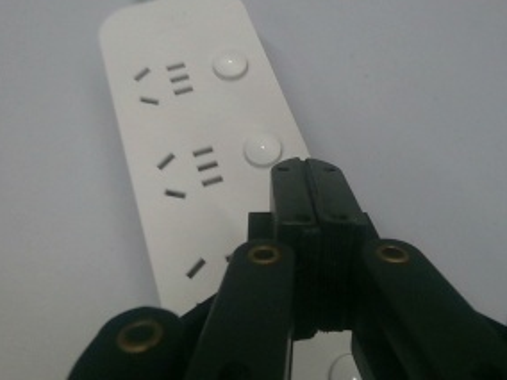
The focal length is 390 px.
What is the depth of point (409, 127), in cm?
19.2
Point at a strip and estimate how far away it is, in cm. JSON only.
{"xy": [177, 131], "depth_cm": 15.0}
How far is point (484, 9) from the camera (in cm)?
22.7
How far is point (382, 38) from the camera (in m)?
0.214
